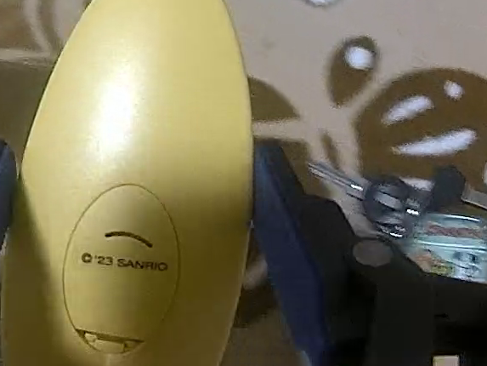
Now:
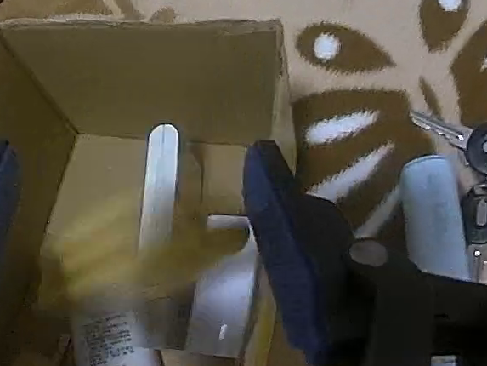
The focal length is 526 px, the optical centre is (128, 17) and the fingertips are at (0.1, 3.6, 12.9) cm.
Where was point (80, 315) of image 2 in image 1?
out of view
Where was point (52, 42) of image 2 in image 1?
out of view
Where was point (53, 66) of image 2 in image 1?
out of view
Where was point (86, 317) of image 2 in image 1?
out of view
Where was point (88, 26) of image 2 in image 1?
[16, 64]
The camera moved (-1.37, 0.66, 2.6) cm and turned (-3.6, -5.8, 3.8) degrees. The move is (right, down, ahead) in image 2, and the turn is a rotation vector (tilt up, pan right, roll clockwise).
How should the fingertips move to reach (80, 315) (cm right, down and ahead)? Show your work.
Match in image 1: out of view, so can't triangulate
Estimated depth ≈ 23.5 cm
Right of the camera ≈ -2.4 cm
Down from the camera ≈ 15.1 cm
Offset = (right, down, depth) − fingertips = (-2.4, 15.1, 23.5) − (0.1, 3.6, 12.9) = (-2.5, 11.5, 10.6) cm
Would closing now pinch that exact spot? no
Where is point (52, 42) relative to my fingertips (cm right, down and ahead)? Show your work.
Match in image 1: out of view, so can't triangulate
Estimated depth ≈ 24.9 cm
Right of the camera = (x − centre x) × depth / focal length = (52 − 128) × 24.9 / 526 = -3.6 cm
Down from the camera = (y − centre y) × depth / focal length = (42 − 17) × 24.9 / 526 = 1.2 cm
Offset = (right, down, depth) − fingertips = (-3.6, 1.2, 24.9) − (0.1, 3.6, 12.9) = (-3.7, -2.4, 12.0) cm
Would closing now pinch that exact spot? no
